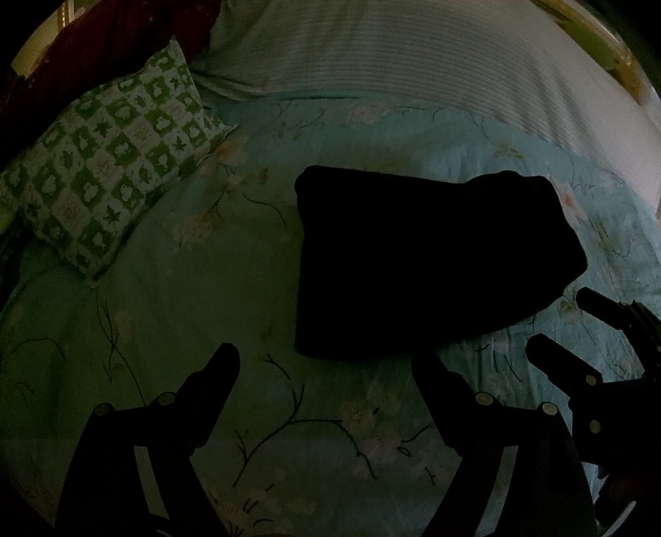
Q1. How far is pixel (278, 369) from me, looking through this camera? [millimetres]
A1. roughly 171 mm

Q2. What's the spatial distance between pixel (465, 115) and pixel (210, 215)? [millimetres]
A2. roughly 416 mm

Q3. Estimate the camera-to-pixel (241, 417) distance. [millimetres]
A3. roughly 151 mm

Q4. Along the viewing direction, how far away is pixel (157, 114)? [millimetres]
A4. roughly 228 mm

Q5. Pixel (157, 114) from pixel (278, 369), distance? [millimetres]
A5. roughly 342 mm

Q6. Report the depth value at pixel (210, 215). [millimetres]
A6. roughly 254 mm

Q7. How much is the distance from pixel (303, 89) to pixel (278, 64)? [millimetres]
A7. roughly 73 mm

